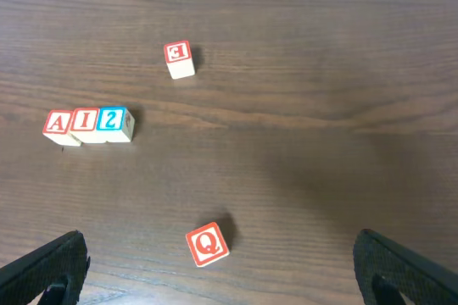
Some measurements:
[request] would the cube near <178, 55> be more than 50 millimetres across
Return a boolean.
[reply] false
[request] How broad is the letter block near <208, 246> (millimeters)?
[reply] about 30 millimetres
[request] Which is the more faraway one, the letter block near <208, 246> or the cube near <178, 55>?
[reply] the cube
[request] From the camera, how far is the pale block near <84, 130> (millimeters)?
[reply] about 296 millimetres
